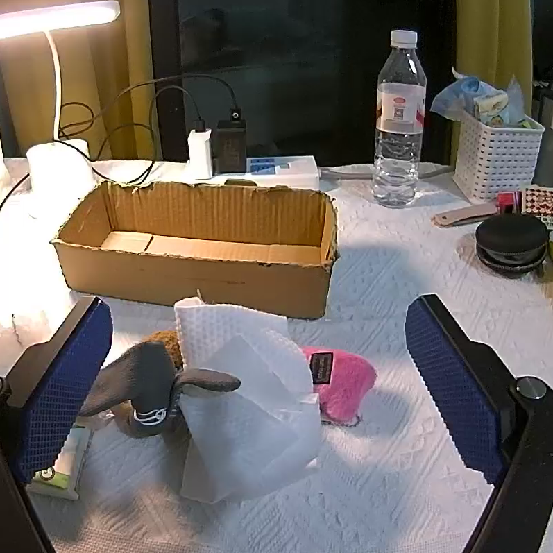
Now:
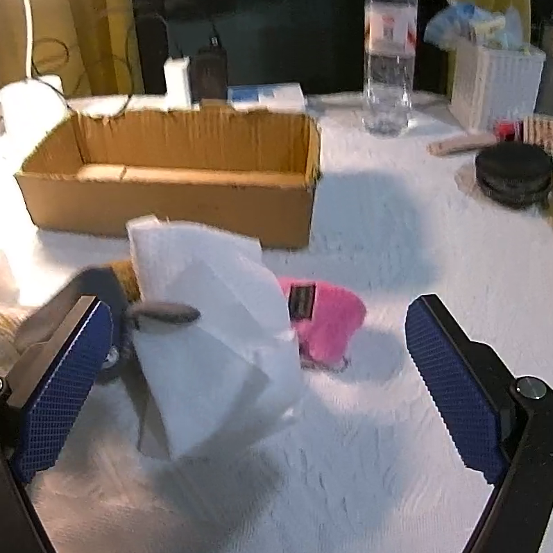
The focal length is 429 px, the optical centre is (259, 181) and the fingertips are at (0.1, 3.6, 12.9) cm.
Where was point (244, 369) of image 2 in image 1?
[275, 428]
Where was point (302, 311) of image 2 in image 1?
[321, 376]
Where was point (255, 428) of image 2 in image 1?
[282, 476]
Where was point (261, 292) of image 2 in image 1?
[290, 363]
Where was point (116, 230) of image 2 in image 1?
[149, 298]
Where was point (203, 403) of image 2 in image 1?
[240, 456]
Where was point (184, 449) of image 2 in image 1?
[222, 495]
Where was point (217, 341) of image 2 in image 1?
[253, 404]
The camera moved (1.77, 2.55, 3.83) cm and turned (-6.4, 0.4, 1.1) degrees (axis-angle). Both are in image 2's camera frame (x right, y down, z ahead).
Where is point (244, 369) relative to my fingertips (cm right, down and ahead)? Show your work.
In image 1: (275, 428)
Lens distortion: too large to triangulate
Depth ~ 19.3 cm
Right of the camera ~ -0.7 cm
Down from the camera ~ 9.1 cm
Offset = (right, down, depth) - fingertips = (-0.7, 9.1, 19.3) - (0.1, 3.6, 12.9) = (-0.8, 5.5, 6.4) cm
Between the fingers? no
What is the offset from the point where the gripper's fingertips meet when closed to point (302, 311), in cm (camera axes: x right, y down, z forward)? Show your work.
In image 1: (321, 376)
Lens distortion: too large to triangulate
Depth ~ 25.3 cm
Right of the camera ~ 2.6 cm
Down from the camera ~ 8.0 cm
Offset = (right, down, depth) - fingertips = (2.6, 8.0, 25.3) - (0.1, 3.6, 12.9) = (2.5, 4.4, 12.4) cm
Between the fingers? no
